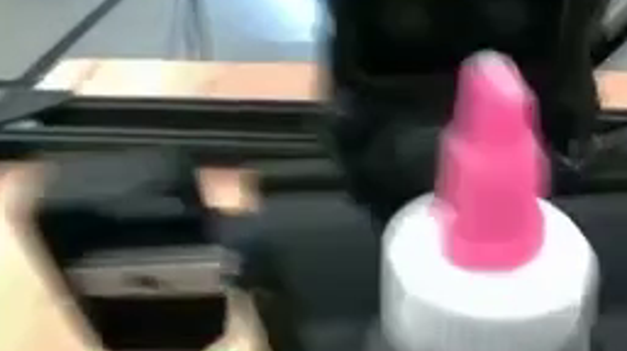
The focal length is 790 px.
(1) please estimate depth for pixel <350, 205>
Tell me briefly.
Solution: Estimated at 152 mm.
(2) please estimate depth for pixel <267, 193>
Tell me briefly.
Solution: Estimated at 159 mm.
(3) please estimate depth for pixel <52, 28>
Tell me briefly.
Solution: Estimated at 3120 mm.
